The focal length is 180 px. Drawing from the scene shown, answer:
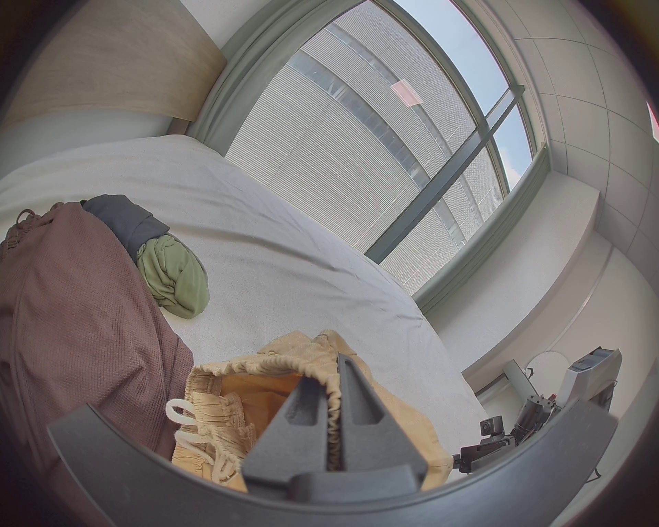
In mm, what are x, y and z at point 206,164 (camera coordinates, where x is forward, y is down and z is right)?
(588, -410, -509)

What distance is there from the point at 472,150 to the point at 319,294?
5.547 feet

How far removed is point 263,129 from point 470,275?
230.8cm

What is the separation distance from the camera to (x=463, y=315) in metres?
1.61

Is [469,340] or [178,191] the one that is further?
[469,340]

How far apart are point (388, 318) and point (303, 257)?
16.59 inches

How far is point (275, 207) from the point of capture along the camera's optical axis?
76.5 cm

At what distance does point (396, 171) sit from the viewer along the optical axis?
1219mm

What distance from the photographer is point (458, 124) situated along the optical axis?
3.449 ft

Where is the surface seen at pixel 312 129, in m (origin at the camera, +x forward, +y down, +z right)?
(0.954, -0.840, -0.105)

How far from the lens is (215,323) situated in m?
0.22

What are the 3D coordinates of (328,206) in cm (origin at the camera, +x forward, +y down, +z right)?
(126.8, -42.3, -0.2)

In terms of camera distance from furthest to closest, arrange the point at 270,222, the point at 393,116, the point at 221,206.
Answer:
the point at 393,116 > the point at 270,222 > the point at 221,206

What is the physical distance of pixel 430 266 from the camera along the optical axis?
1.68 meters

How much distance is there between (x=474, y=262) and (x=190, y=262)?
223.3 centimetres

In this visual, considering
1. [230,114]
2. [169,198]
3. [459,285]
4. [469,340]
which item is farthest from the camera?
[459,285]

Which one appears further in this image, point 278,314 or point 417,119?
point 417,119

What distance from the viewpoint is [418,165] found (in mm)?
1216

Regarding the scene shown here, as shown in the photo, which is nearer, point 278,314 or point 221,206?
point 278,314

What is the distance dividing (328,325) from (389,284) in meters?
0.90

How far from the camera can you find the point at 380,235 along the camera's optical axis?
4.965 ft

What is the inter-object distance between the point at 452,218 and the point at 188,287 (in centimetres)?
187.8

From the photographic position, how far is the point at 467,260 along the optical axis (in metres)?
1.55
